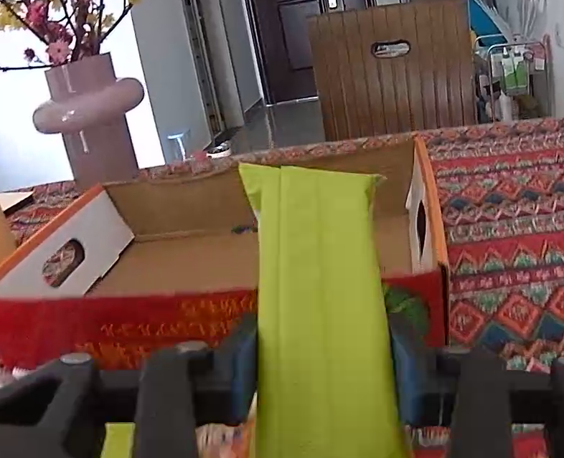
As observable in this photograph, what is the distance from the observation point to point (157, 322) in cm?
30.8

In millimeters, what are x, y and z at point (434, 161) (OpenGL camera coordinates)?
(179, 79, -608)

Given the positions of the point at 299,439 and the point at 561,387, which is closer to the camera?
the point at 561,387

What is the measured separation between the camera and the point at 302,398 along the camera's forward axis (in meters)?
0.111

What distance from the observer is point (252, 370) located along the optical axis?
0.113 metres

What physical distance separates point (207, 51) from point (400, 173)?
3.579m

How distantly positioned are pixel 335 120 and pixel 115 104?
76.2cm

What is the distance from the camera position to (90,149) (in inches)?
24.98

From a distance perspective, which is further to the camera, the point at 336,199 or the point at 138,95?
the point at 138,95

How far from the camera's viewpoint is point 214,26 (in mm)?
3842

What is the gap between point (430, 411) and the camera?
0.092 metres

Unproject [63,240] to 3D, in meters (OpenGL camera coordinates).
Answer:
(-0.199, -0.012, -0.458)

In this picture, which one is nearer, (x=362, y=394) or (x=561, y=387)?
(x=561, y=387)

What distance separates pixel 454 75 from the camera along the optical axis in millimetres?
1180

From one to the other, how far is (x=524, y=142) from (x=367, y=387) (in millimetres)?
596

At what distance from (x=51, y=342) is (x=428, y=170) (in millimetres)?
298

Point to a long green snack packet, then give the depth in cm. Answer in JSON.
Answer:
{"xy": [323, 297], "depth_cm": 13.0}

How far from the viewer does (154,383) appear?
0.272 feet
